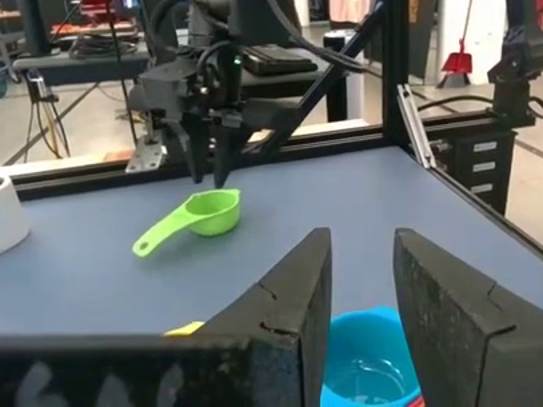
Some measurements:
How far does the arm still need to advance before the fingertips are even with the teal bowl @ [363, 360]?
124 millimetres or so.
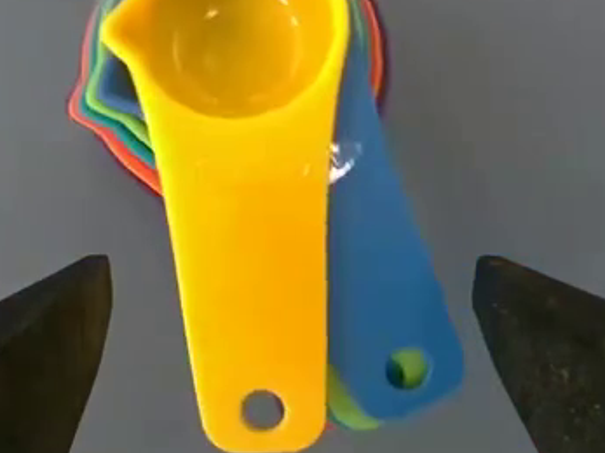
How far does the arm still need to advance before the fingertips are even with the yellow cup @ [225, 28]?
44 millimetres or so.
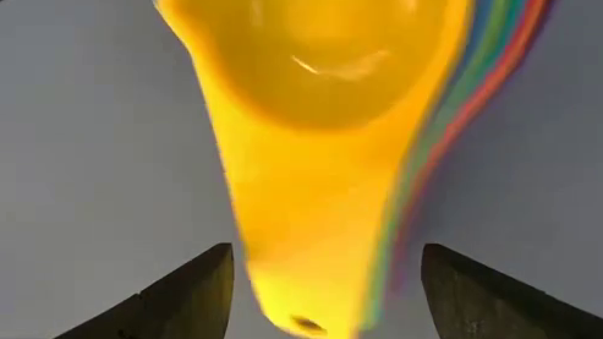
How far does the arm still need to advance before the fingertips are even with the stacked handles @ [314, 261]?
10 millimetres or so.
